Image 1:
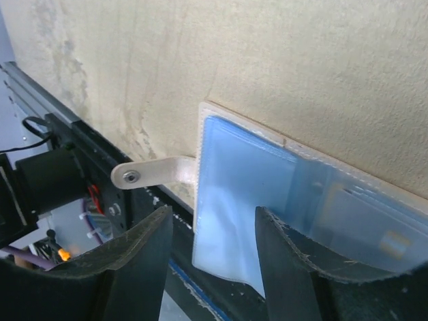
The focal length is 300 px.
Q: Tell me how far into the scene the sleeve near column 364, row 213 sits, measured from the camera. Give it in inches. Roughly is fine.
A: 5
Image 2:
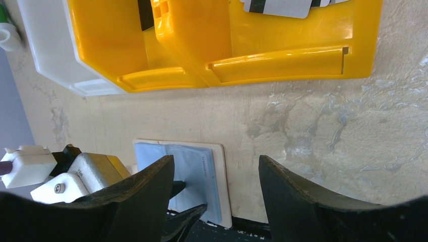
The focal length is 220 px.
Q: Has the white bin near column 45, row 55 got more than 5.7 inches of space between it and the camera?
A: Yes
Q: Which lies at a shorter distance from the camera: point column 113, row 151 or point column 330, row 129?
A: point column 330, row 129
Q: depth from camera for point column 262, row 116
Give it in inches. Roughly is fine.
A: 8
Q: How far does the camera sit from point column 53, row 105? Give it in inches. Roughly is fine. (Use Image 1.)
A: 15
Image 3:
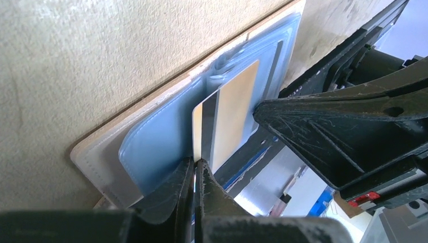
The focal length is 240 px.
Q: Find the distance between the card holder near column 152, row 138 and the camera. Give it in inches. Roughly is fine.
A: 4
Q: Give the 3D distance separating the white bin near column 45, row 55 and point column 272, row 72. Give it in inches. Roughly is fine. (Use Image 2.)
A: 12
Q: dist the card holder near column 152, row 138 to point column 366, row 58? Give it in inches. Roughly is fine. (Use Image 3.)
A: 15
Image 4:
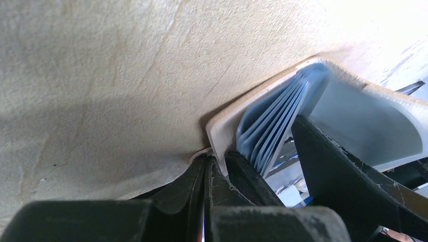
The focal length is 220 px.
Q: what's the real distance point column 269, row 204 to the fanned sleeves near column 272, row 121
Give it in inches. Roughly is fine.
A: 2
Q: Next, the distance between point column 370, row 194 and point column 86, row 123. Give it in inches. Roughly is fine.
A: 6
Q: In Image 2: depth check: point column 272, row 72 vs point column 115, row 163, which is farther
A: point column 272, row 72
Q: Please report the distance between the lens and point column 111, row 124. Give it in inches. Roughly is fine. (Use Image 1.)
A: 11
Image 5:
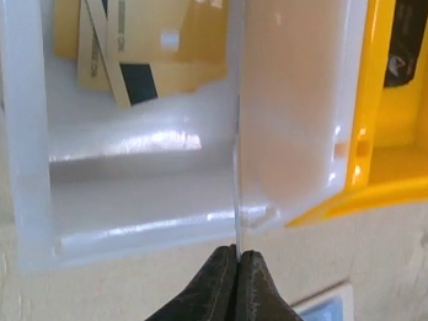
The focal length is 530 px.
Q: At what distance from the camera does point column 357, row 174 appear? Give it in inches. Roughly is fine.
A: 8
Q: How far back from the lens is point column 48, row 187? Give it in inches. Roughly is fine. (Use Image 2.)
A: 5
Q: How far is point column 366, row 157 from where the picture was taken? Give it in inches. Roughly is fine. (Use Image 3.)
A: 6
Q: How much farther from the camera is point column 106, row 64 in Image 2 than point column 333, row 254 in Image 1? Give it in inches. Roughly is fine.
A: 6
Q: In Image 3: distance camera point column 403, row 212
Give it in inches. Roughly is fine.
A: 30
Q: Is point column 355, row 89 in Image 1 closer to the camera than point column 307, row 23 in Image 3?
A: Yes
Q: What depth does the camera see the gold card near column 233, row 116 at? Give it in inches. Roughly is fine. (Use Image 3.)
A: 6
